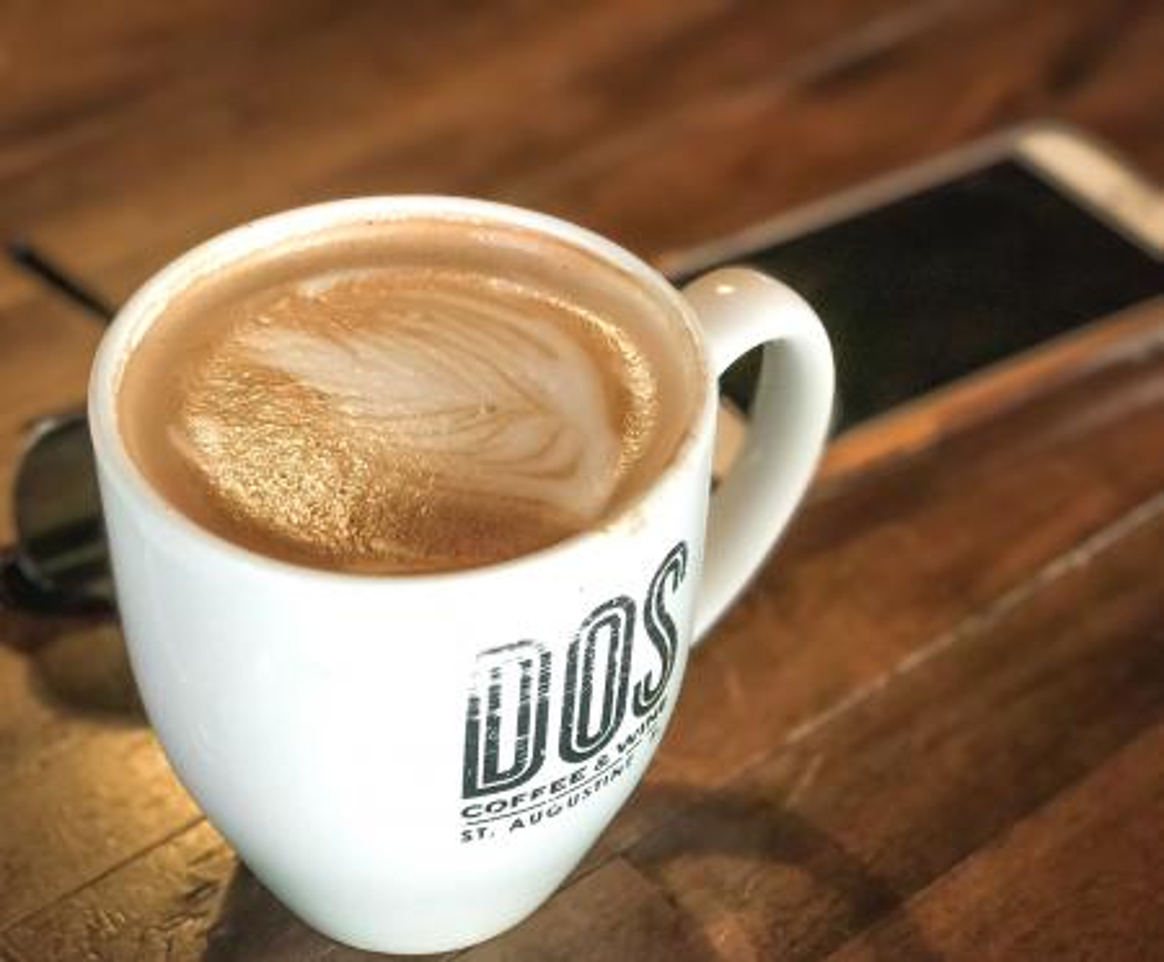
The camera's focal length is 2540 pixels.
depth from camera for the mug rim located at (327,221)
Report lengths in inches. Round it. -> approx. 15 in
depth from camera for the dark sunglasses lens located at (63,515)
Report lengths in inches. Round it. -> approx. 18 in
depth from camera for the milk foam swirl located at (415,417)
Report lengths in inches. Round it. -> approx. 14 in
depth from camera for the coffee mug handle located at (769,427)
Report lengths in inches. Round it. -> approx. 16 in
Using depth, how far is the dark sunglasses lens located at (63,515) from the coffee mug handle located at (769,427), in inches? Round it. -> approx. 5 in
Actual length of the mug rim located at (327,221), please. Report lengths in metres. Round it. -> approx. 0.09 m
